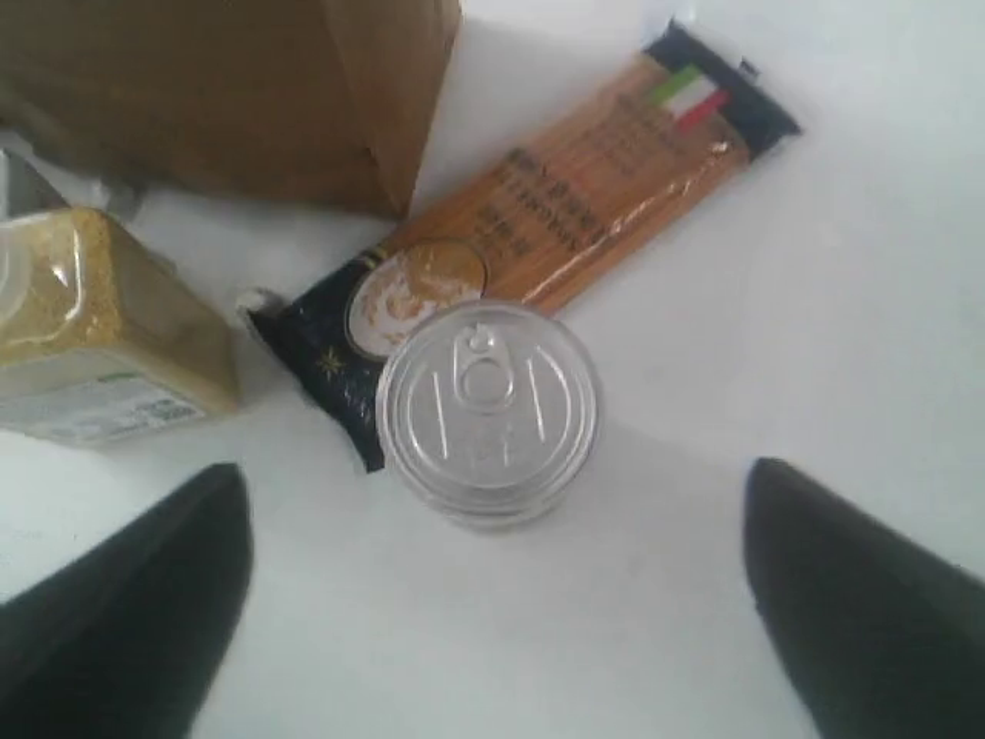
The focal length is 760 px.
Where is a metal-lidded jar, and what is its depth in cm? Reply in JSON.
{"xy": [487, 404], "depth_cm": 25.5}
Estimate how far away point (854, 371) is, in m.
0.38
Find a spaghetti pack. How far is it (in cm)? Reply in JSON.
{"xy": [568, 200], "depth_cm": 39.6}
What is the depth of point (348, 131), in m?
0.33
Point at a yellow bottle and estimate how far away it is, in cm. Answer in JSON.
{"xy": [91, 331], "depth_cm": 25.0}
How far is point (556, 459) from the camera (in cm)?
24.8
